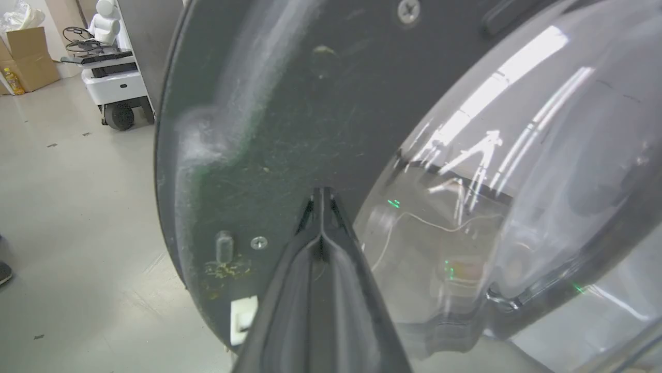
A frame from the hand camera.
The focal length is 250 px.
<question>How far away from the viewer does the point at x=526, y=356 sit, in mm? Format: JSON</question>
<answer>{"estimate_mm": 510}</answer>
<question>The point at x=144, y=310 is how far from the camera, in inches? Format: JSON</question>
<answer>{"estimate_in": 23.7}</answer>
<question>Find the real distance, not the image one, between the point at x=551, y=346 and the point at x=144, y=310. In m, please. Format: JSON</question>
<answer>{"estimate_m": 0.887}</answer>
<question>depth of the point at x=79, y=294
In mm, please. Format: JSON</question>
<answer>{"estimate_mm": 630}</answer>
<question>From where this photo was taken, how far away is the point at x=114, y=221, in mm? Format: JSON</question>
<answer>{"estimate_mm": 853}</answer>
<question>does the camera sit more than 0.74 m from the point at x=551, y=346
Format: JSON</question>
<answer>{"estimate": false}</answer>
